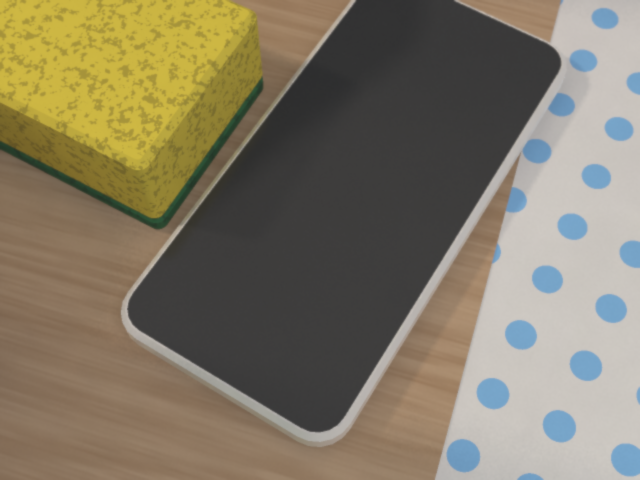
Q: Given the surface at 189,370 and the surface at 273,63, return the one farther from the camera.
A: It would be the surface at 273,63.
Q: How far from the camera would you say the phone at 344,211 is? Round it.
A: Approximately 0.29 m.
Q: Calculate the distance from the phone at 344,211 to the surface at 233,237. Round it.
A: Looks like 0.03 m.
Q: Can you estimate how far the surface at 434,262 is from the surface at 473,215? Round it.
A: About 0.02 m.
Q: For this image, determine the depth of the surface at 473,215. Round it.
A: Somewhere near 0.29 m.
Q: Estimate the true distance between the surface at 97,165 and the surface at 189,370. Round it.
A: approx 0.06 m
